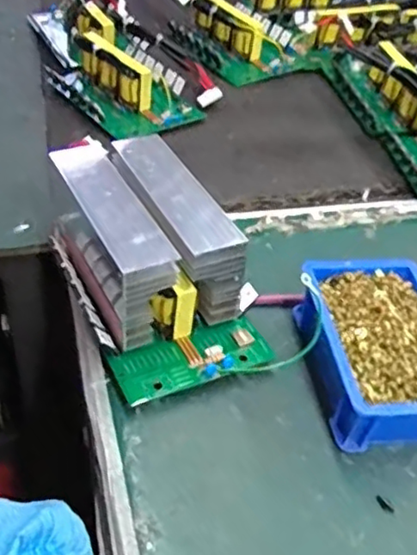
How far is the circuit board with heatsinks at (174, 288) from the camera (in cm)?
52.0
